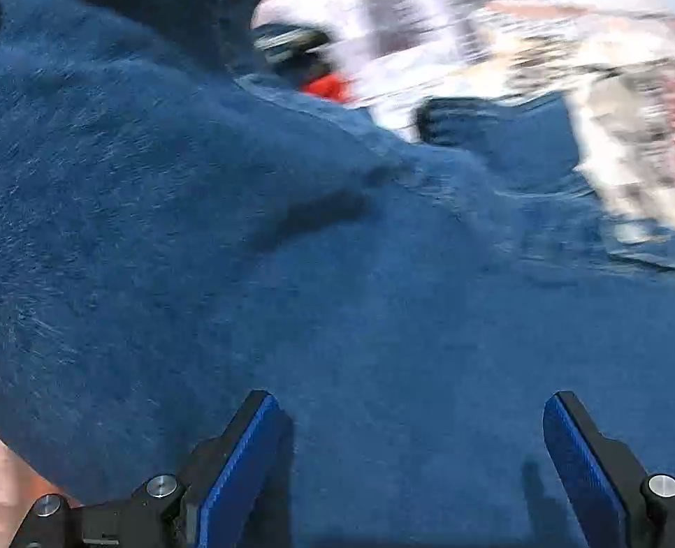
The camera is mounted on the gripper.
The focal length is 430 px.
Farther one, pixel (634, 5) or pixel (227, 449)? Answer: pixel (634, 5)
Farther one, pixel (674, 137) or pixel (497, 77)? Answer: pixel (497, 77)
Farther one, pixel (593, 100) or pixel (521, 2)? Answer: pixel (521, 2)
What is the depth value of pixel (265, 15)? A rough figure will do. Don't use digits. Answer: twenty inches
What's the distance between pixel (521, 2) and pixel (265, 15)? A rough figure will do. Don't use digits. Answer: fourteen inches
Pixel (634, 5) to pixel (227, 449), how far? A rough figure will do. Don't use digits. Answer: twenty-nine inches
